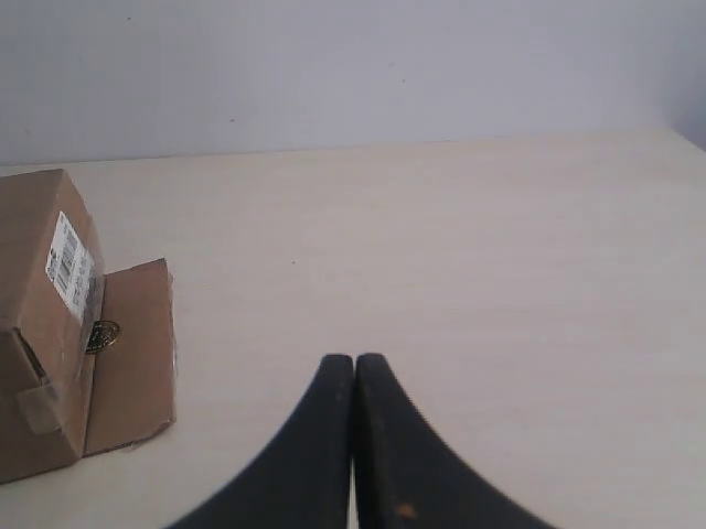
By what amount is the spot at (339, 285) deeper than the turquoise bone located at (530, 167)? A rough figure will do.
Can't see any turquoise bone.
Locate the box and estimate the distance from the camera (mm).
(40, 330), 275 mm
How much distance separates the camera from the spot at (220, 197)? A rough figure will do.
About 580 mm.
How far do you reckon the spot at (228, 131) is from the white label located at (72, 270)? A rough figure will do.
About 354 mm.
